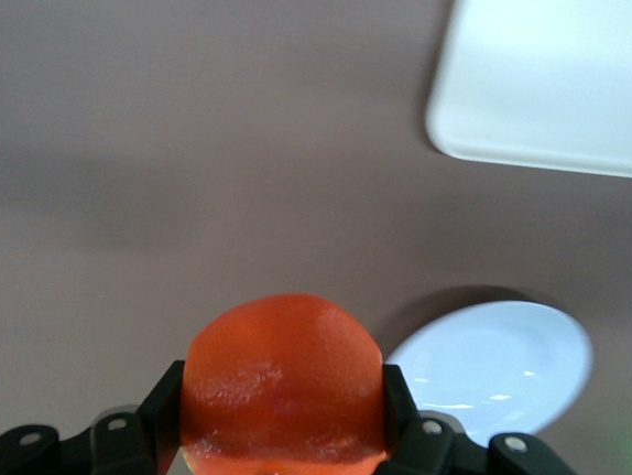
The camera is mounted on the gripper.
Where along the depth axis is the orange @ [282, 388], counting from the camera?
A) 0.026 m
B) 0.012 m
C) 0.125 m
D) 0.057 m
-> C
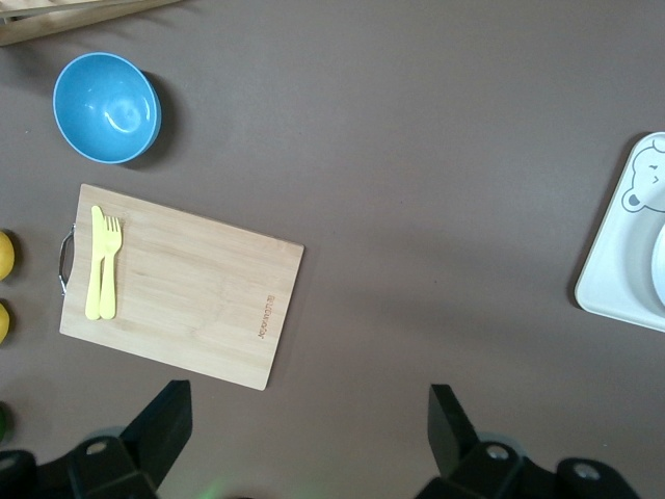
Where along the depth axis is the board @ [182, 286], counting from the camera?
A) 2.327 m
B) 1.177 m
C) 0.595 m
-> C
